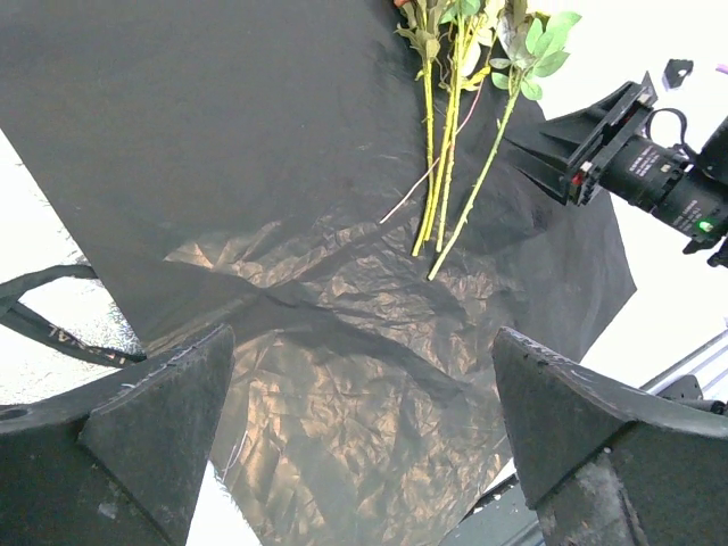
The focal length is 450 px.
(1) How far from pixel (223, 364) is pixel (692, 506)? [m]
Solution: 0.120m
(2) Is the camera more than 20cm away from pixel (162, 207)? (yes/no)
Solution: yes
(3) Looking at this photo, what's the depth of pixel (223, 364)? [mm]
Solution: 140mm
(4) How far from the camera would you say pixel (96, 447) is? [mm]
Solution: 74mm
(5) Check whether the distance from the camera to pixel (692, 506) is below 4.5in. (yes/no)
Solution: yes
